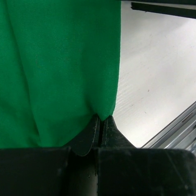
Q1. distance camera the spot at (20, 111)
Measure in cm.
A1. 16

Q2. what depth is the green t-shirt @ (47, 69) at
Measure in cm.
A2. 15

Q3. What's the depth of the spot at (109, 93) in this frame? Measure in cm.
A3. 14

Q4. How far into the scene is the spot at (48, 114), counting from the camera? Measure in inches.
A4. 6

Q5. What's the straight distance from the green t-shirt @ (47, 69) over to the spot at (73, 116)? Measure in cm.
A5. 5

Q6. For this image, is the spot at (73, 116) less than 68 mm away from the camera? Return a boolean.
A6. false

